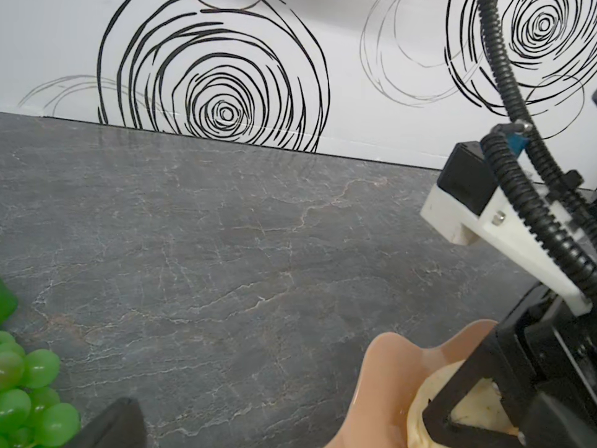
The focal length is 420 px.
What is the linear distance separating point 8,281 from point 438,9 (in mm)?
578

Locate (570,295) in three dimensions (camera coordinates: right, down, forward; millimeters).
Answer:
(120, 29, 176)

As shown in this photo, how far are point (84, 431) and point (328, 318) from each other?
0.984 ft

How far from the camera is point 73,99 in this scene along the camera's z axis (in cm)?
56.2

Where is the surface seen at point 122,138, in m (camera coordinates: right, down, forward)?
(-0.213, -0.101, 0.523)

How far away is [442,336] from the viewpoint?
1.270 ft

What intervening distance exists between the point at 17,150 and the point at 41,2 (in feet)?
0.58

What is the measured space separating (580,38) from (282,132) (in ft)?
1.66

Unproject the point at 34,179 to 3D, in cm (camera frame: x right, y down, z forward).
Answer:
(-25.7, -4.4, 43.3)

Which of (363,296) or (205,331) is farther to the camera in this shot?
(363,296)

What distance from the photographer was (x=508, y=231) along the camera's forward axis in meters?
0.19

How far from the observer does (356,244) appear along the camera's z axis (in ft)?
1.52

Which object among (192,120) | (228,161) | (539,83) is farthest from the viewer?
(539,83)

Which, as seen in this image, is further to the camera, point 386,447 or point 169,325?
point 169,325

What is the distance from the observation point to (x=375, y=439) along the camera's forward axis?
26.3 cm

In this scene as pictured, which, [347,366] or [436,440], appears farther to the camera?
[347,366]

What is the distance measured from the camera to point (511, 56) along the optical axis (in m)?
0.61

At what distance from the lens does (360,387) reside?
263 millimetres

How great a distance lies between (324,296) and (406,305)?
0.277ft

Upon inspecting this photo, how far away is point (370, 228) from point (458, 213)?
0.933 ft

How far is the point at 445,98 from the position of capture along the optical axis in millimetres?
638

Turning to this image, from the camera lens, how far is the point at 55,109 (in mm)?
563

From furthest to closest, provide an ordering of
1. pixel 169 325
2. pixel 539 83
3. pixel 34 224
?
pixel 539 83, pixel 34 224, pixel 169 325
